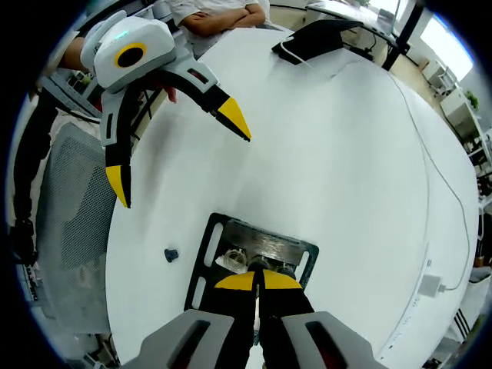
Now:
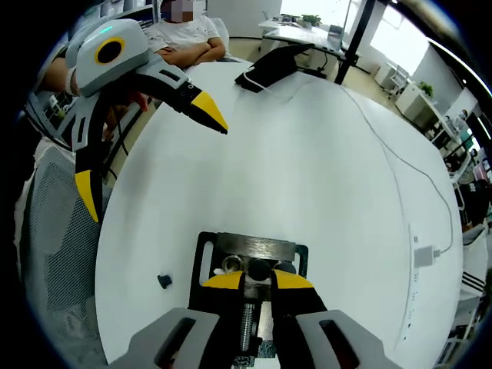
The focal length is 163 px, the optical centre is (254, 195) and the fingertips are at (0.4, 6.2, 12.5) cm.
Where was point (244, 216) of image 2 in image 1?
[259, 205]
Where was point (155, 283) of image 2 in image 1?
[162, 256]
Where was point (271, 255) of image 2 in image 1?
[276, 255]
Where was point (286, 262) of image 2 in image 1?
[289, 266]
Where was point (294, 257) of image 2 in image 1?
[300, 259]
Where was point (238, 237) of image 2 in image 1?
[247, 230]
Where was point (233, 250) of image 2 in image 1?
[238, 243]
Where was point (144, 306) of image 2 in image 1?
[149, 275]
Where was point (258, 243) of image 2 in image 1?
[266, 240]
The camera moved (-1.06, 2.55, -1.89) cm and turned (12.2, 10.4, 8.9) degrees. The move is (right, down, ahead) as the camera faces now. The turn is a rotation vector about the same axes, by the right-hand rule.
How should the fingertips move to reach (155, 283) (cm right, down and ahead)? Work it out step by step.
Same point in image 1: (162, 256)
Lens distortion: too large to triangulate
Depth by eye: about 16.0 cm
Right of the camera: about -12.8 cm
Down from the camera: about 11.4 cm
Offset = (right, down, depth) - fingertips = (-12.8, 11.4, 16.0) - (0.4, 6.2, 12.5) = (-13.2, 5.2, 3.5) cm
Would closing now pinch that exact spot? no
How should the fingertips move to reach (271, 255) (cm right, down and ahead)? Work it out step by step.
Same point in image 1: (276, 255)
Lens distortion: small
Corrected for the turn = (276, 255) rotated by (-12.2, -10.4, -8.9) degrees = (260, 295)
Parallax in y = 295 - 255 = 40 px
Pixels from centre = 295 - 195 = 100 px
Depth = (focal length * move down - pixels from centre * move ahead) / parallax = (163 * 2.55 - 100 * (-1.89)) / 40 = (415.65 - (-189)) / 40 = 604.65 / 40 = 15.1 cm
Right of the camera: about 1.7 cm
Down from the camera: about 5.9 cm
Offset = (right, down, depth) - fingertips = (1.7, 5.9, 15.1) - (0.4, 6.2, 12.5) = (1.3, -0.3, 2.6) cm
Would closing now pinch that exact spot? no
